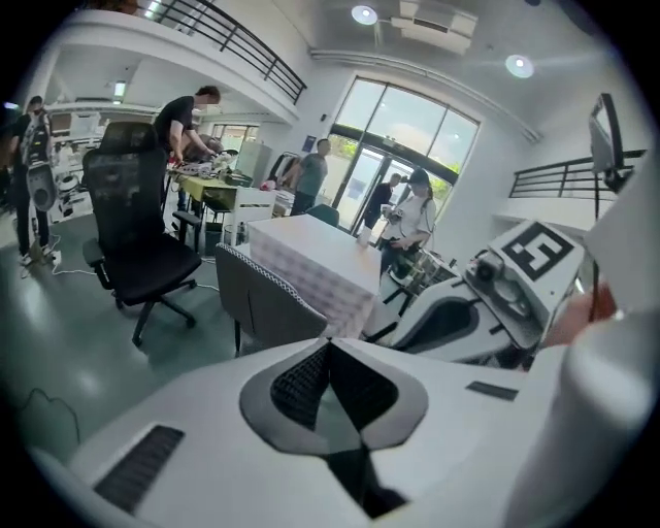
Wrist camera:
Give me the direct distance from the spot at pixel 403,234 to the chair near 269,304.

Best guess: 1.38 m.

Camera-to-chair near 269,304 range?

Depth: 0.40 m.

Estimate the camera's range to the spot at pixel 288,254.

Estimated at 0.68 m.

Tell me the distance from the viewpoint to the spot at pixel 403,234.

1.39 m from the camera.

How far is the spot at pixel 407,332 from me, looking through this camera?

Its depth is about 0.13 m.

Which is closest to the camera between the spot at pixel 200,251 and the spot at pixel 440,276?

The spot at pixel 200,251 is nearer.

